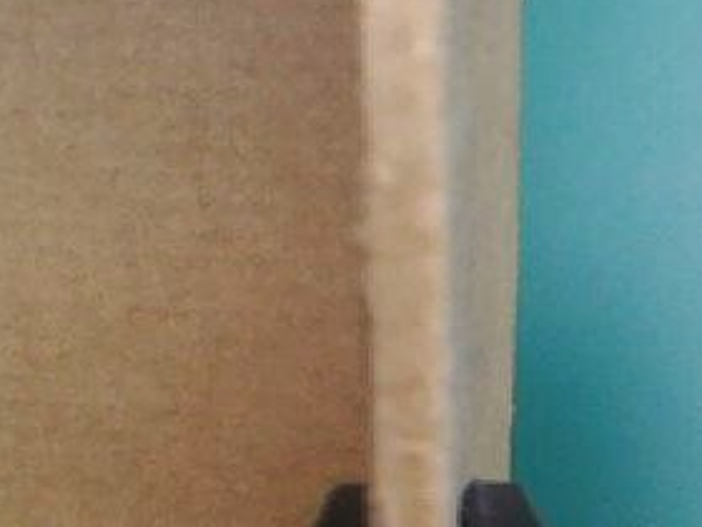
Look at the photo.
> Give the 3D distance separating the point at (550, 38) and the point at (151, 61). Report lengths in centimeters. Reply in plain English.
Somewhere around 23 cm.
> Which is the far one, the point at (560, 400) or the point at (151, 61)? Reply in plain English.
That's the point at (560, 400).
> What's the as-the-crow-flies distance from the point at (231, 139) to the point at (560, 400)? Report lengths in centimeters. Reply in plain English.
About 20 cm.
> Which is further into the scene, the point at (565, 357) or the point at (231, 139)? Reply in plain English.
I think the point at (565, 357).
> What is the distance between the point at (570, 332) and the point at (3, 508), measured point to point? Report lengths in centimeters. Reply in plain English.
They're about 20 cm apart.
